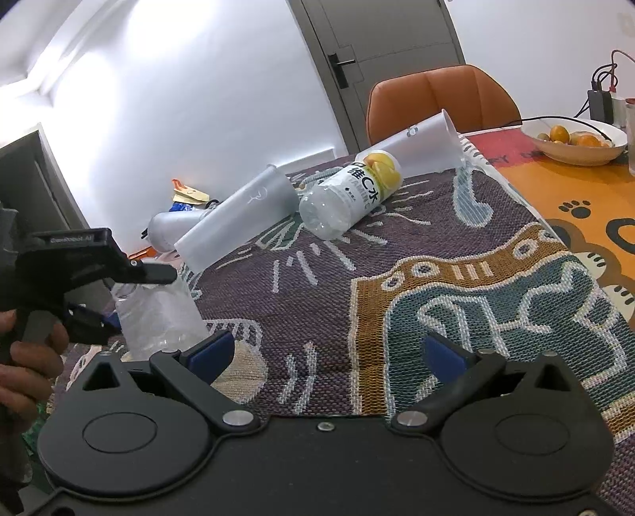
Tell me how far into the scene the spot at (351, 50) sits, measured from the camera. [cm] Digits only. 140.7
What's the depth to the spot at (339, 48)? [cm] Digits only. 140.6
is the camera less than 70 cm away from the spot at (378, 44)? no
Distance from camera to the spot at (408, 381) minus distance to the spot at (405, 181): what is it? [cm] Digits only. -23.2
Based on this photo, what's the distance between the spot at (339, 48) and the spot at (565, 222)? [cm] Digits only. 170.3
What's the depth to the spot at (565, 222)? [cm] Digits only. 22.2
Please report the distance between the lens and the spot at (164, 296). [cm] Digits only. 20.8
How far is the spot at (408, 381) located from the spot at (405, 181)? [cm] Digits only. 30.1
